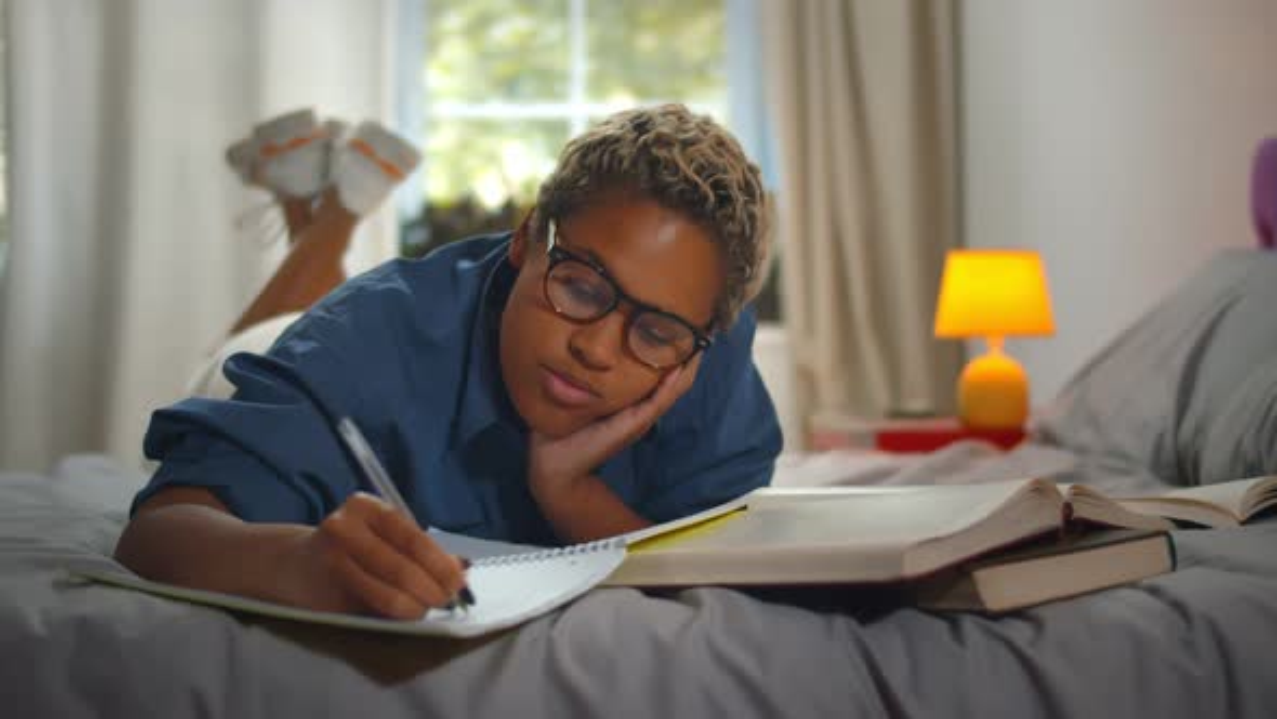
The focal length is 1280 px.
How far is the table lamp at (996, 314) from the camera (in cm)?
276.0
